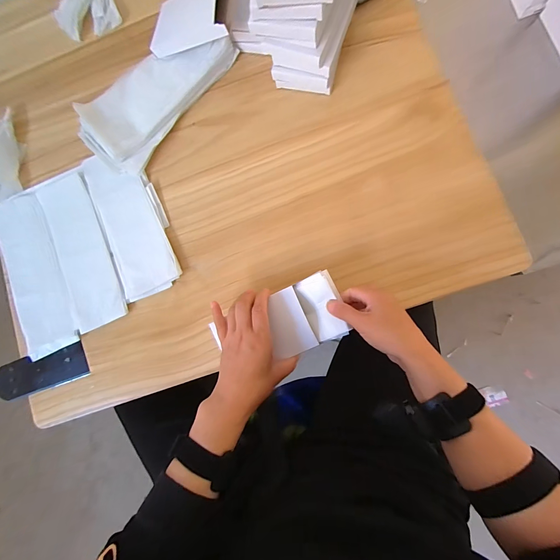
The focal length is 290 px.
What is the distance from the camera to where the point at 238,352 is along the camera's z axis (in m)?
0.331

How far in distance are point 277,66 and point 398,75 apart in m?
0.179

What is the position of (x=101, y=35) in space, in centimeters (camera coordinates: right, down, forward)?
(-31.4, -43.0, 50.6)

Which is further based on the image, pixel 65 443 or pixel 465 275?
pixel 65 443

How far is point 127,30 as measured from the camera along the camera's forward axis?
50.8 centimetres

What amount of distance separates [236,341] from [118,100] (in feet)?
1.384

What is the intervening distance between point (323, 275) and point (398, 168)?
202mm

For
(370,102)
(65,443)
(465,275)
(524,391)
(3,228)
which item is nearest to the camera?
(465,275)

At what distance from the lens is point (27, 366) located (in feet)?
1.541

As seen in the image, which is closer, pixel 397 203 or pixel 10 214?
pixel 397 203

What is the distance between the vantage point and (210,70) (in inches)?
17.75

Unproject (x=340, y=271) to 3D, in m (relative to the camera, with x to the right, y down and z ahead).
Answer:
(0.088, -0.013, 0.419)

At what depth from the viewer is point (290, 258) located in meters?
0.441

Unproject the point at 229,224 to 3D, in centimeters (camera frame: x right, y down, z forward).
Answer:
(-8.0, -8.8, 45.5)

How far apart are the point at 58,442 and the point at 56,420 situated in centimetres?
74.6

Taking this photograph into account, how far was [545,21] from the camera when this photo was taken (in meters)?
0.463

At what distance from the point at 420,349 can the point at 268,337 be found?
164 millimetres

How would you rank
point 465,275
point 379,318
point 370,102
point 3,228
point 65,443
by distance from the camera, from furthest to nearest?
point 65,443, point 3,228, point 370,102, point 465,275, point 379,318

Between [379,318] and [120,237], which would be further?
[120,237]

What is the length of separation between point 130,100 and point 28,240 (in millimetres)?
288

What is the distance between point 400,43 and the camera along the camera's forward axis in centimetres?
43.1

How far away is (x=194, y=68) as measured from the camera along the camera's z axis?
1.512ft

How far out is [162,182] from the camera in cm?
46.8
